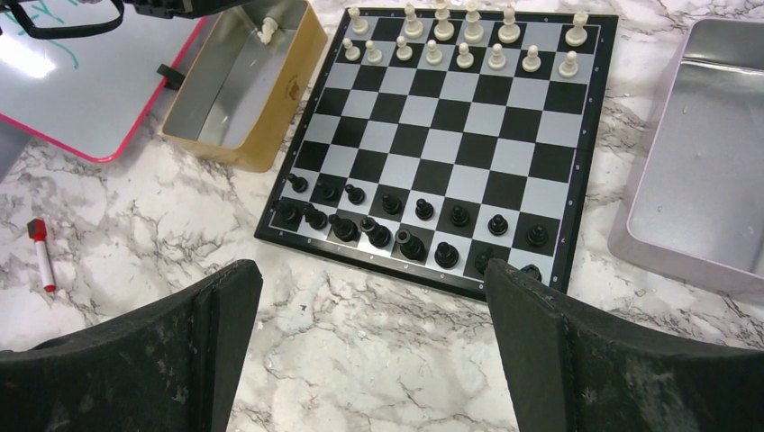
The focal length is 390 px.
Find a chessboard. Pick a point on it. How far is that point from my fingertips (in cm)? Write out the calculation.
Where the fingertips would meet: pixel (370, 268), depth ~ 14.9 cm
Chessboard: pixel (433, 175), depth ~ 35.1 cm
Forward = object depth - fingertip depth = 35.1 - 14.9 = 20.2 cm
Right of the fingertips ~ 5.0 cm
Down from the fingertips ~ -5.8 cm
Distance = sqrt(forward**2 + right**2 + down**2) = sqrt(20.2**2 + 5.0**2 + (-5.8)**2) = 21.6 cm
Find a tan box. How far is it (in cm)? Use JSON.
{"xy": [242, 89], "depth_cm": 47.2}
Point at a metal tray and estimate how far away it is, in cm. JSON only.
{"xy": [688, 227], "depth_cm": 29.7}
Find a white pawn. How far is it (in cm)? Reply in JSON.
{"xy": [532, 62], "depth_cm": 35.4}
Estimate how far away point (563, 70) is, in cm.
34.5
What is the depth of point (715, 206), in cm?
29.6
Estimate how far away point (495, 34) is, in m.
0.381
